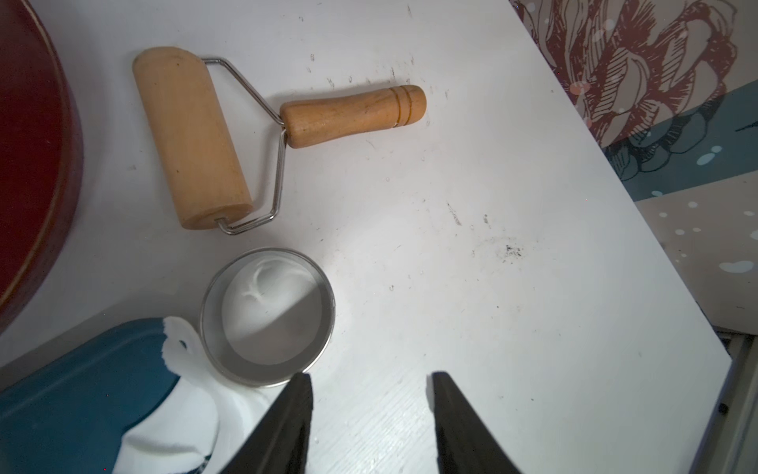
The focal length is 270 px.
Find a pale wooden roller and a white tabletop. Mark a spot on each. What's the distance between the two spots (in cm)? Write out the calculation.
Pale wooden roller: pixel (192, 134), depth ≈ 14.7 cm
White tabletop: pixel (493, 184), depth ≈ 25.5 cm
Offset in the image plane ≈ 21.5 cm
Depth offset = 25.5 - 14.7 = 10.8 cm
Distance = √(offset in the image plane² + depth offset²) = √(21.5² + 10.8²) = 24.1 cm
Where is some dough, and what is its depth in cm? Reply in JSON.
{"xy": [180, 410], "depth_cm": 14.7}
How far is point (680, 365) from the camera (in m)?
0.29
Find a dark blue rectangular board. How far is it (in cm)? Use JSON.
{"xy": [81, 390], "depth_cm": 14.1}
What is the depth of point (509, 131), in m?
0.27
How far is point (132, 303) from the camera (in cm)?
15.7
